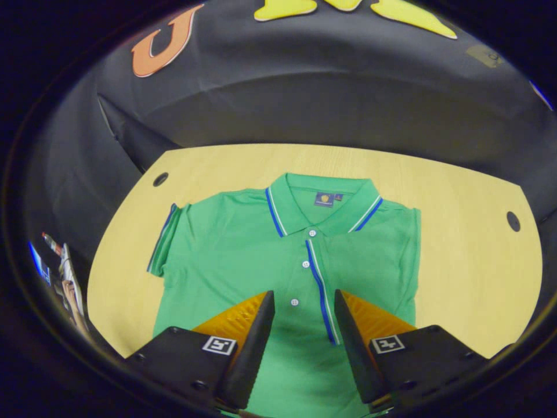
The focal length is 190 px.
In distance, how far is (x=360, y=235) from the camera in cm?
22.2

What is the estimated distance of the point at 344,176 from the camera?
30.4 centimetres

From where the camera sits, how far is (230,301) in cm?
19.5

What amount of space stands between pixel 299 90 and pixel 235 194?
248 mm

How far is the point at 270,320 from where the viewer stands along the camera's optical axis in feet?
0.393

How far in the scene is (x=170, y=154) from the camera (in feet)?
1.717

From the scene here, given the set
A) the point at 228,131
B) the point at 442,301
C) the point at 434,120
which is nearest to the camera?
the point at 442,301

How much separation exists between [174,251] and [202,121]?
0.349 meters

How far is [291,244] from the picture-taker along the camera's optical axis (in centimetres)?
23.0

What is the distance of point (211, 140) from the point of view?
45.1 cm

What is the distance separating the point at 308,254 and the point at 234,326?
14.5cm

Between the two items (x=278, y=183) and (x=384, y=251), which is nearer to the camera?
(x=384, y=251)

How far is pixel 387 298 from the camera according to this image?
0.161 m

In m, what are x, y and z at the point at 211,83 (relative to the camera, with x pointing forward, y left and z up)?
(0.297, 0.157, 0.306)

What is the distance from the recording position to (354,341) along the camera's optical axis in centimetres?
7.0

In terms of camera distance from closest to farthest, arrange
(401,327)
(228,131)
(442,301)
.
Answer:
(401,327), (442,301), (228,131)

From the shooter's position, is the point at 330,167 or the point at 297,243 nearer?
the point at 297,243

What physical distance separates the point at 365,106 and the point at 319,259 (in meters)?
0.303

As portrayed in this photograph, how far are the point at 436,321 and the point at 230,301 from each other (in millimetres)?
256

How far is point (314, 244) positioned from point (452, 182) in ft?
1.032

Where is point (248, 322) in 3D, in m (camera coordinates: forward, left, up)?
(0.096, 0.021, -0.079)

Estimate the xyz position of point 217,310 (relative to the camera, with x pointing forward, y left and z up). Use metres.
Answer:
(0.188, 0.078, -0.138)

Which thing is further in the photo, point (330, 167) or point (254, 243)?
point (330, 167)
